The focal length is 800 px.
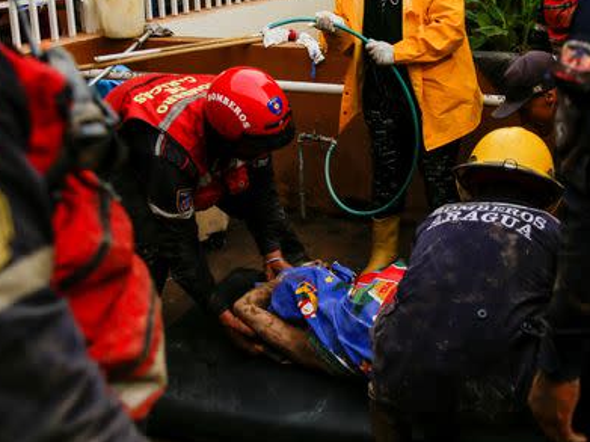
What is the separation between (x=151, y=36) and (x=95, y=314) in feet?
15.7

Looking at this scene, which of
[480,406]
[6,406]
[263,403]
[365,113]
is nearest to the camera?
[6,406]

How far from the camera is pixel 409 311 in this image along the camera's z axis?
245cm

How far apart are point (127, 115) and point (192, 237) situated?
0.57 metres

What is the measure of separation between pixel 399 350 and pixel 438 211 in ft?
1.66

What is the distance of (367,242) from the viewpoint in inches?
205

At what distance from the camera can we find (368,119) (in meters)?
4.64

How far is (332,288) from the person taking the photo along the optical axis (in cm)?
318

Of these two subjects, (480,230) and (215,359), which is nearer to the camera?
(480,230)

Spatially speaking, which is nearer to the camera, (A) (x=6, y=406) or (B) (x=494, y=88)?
(A) (x=6, y=406)

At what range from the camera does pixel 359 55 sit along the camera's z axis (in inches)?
179

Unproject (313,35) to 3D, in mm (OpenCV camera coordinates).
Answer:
(128, -1328, 5705)

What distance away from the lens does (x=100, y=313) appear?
115 cm

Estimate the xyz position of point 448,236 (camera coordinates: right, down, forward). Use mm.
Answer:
(478, 48, 2473)

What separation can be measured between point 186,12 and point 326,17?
2295 millimetres

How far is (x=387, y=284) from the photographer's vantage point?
318 cm

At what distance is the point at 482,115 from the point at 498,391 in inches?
110

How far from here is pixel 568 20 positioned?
4248 mm

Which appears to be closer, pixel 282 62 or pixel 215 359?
pixel 215 359

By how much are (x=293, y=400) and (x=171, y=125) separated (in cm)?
118

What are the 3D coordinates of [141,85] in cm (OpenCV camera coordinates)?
(-65, -59, 354)

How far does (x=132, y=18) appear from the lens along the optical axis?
548cm

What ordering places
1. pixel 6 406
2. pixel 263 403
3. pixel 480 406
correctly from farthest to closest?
pixel 263 403, pixel 480 406, pixel 6 406
